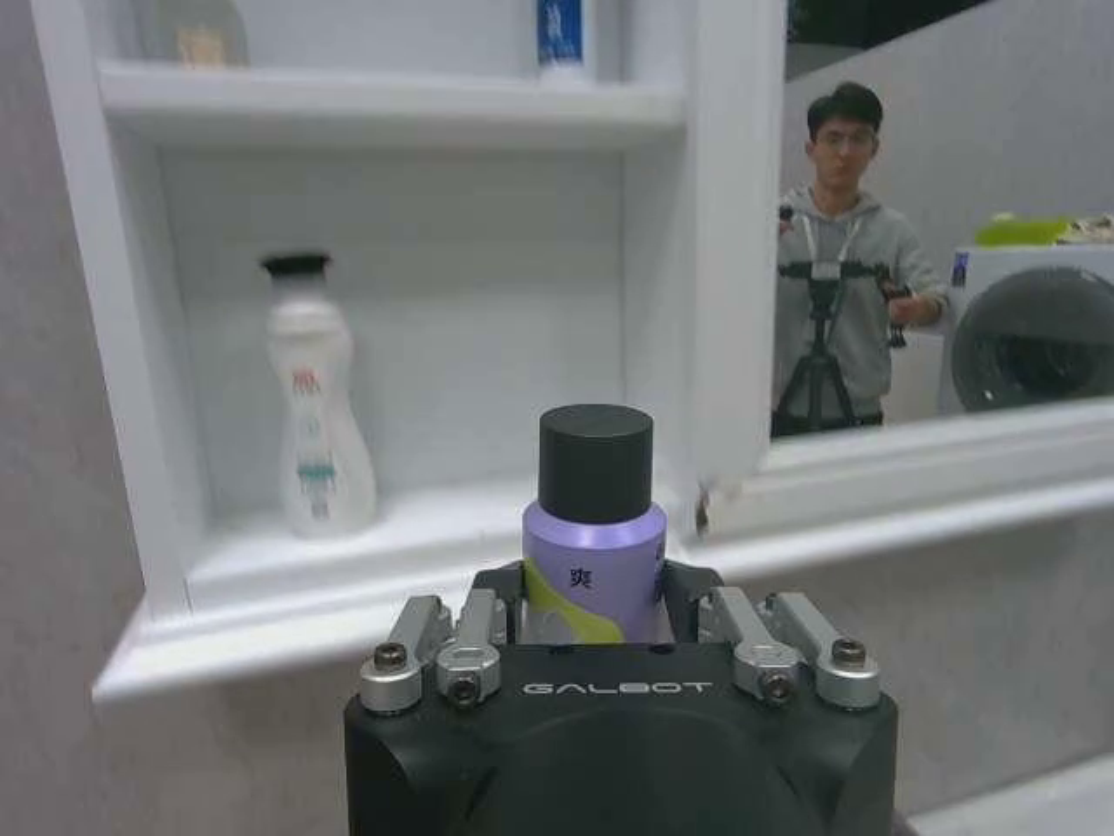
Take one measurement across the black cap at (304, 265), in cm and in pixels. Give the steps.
Actual size ≈ 3.2 cm
Edge pixels: (265, 268), (328, 264)
Size in pixels = √((328 - 265)² + (268 - 264)²) = 63 px
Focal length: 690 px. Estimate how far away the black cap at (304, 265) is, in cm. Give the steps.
Depth = focal length · actual size / size in pixels = 690 · 3.2 / 63 = 35.0 cm
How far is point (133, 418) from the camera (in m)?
0.293
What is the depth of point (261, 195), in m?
0.371
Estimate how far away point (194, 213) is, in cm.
36.2
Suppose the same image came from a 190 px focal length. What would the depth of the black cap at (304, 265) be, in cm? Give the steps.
Depth = focal length · actual size / size in pixels = 190 · 3.2 / 63 = 9.7 cm
